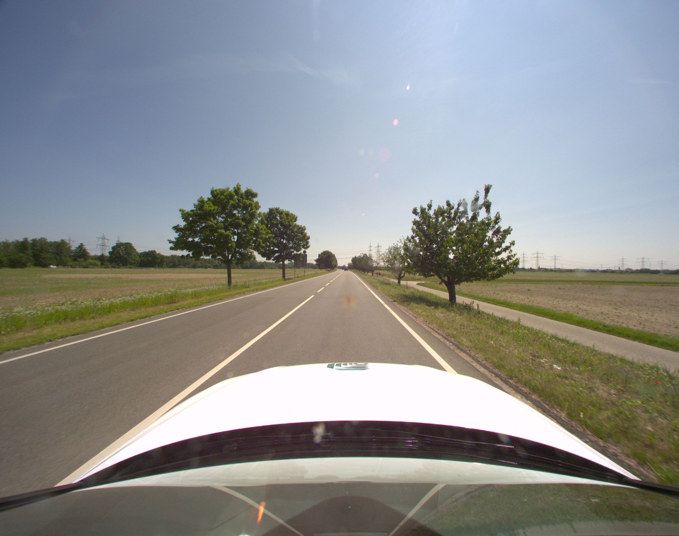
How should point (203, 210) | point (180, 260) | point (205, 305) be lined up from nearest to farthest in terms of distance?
point (205, 305)
point (203, 210)
point (180, 260)

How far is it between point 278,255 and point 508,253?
1126 inches

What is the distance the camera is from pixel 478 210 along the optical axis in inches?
502

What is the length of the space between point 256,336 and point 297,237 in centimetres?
3117

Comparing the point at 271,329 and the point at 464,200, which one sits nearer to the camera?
the point at 271,329

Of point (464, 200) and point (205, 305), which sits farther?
point (464, 200)

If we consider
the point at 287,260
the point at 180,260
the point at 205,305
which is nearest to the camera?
the point at 205,305

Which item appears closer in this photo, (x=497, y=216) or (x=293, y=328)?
(x=293, y=328)

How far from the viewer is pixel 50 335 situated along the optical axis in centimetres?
580

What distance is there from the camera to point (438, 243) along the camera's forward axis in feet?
42.7

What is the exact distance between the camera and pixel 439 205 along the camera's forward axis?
561 inches

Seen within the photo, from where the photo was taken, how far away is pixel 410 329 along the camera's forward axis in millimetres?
6248

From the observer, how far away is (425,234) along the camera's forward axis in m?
14.1

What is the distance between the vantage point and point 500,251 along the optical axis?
38.9 ft

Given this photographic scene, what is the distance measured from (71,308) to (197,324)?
14.4 ft

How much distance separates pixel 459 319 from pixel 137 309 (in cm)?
1197

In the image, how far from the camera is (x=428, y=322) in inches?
276

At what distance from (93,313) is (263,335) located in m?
6.99

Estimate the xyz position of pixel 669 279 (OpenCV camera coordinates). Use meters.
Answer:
(73.35, 3.00, 57.32)

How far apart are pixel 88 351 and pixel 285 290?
12.9m

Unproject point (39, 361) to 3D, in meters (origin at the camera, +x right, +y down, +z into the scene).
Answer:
(-5.18, 1.59, 4.31)

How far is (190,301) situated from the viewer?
40.2ft

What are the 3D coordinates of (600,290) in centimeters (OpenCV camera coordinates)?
(3186, 296, 3156)
